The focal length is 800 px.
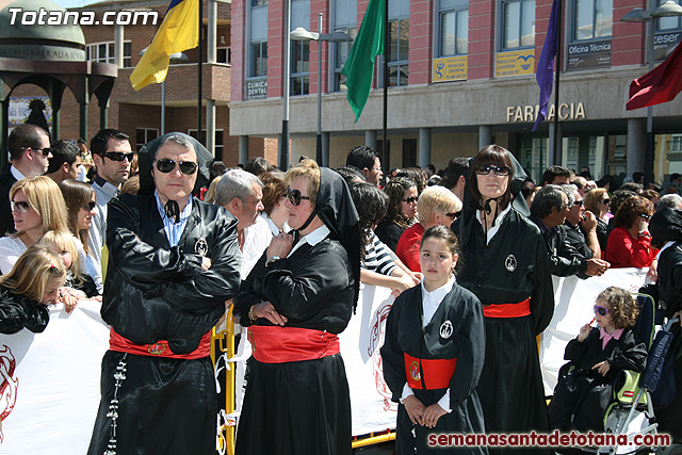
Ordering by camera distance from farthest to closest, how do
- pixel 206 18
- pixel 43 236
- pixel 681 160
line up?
pixel 206 18 > pixel 681 160 > pixel 43 236

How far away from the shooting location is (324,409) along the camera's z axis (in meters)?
4.17

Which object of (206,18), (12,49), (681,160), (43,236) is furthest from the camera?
(206,18)

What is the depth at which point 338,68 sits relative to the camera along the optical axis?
104 feet

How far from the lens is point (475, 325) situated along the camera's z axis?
14.2 ft

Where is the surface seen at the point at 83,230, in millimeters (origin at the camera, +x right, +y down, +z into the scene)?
(-1903, 24, 5887)

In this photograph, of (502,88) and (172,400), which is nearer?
(172,400)

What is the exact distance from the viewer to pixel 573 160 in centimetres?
2889

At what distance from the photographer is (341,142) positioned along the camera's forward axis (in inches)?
1430

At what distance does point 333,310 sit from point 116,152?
10.6ft

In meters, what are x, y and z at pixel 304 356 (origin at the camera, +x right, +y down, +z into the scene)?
(-0.19, 0.68, 4.19)

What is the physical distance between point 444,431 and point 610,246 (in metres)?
4.06

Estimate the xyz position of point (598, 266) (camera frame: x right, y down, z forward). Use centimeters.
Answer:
(214, 33, 661)

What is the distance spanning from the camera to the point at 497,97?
26.5 metres

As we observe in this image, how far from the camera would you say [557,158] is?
16.0 m

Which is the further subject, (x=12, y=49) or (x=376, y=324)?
(x=12, y=49)

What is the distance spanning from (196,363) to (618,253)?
4979 millimetres

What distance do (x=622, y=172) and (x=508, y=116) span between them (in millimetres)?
4540

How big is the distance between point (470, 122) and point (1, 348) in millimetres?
23912

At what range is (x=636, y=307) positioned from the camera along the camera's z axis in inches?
236

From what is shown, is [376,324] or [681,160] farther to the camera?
[681,160]

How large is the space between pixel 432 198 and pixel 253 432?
2.42 meters

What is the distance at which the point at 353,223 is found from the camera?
4.25 metres
